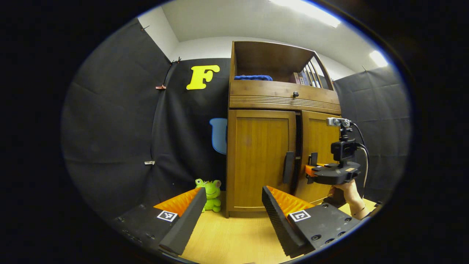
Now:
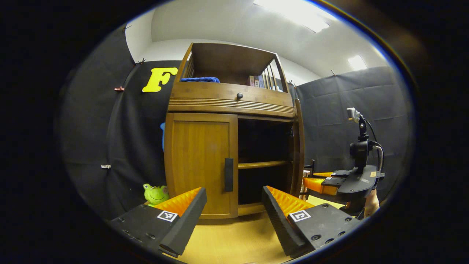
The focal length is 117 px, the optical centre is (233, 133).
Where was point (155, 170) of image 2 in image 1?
[203, 165]
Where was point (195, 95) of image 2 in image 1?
[254, 92]
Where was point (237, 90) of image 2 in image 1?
[292, 88]
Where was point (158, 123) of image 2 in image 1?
[207, 119]
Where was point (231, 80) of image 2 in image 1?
[276, 77]
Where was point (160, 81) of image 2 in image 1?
[204, 79]
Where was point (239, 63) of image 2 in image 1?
[281, 60]
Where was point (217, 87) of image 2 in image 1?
[272, 85]
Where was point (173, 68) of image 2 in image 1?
[214, 65]
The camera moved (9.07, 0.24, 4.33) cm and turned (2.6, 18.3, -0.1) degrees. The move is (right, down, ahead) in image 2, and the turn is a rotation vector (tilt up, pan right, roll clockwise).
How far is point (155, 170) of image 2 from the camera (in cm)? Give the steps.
In image 1: (203, 165)
Lens distortion: too large to triangulate
Estimated depth ≈ 72.0 cm
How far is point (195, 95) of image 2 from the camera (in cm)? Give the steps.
In image 1: (254, 92)
Lens distortion: too large to triangulate
Estimated depth ≈ 43.3 cm
